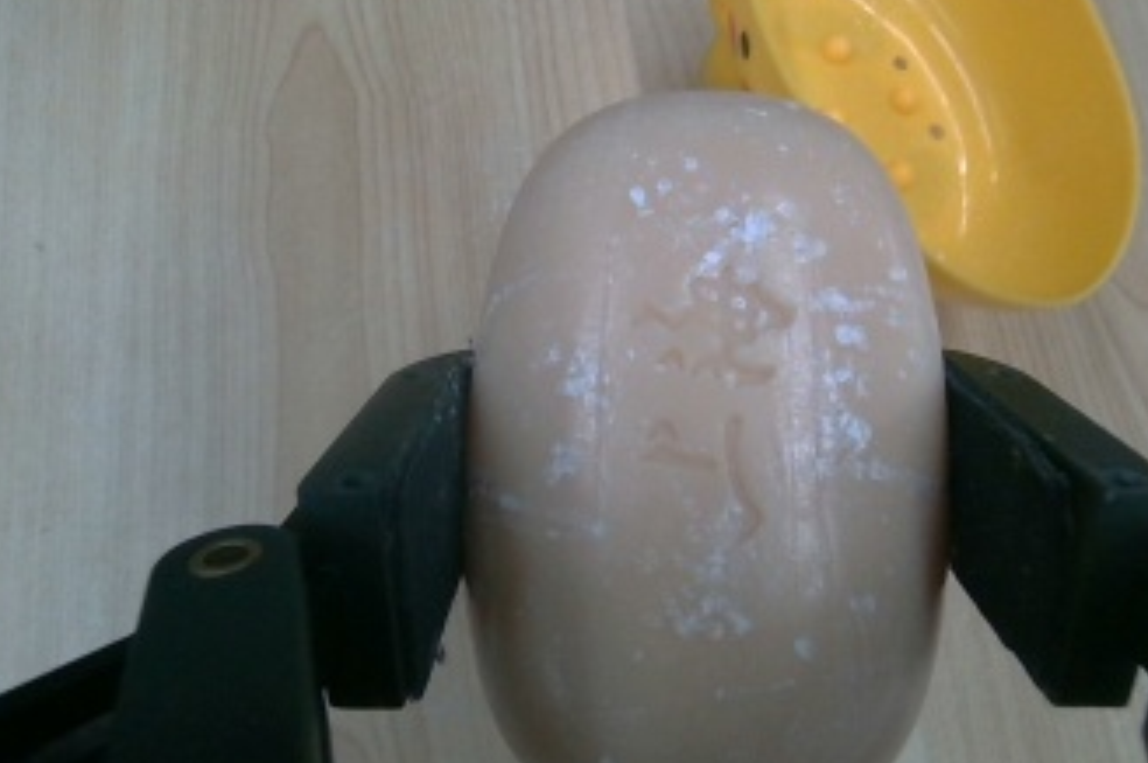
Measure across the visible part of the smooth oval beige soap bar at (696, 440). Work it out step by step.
Actual span ≈ 4.8 cm
Edge pixels: (474, 440), (943, 440)
Span in pixels = 943 - 474 = 469 px
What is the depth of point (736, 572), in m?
0.068
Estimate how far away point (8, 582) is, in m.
0.161
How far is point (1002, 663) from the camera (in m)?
0.183
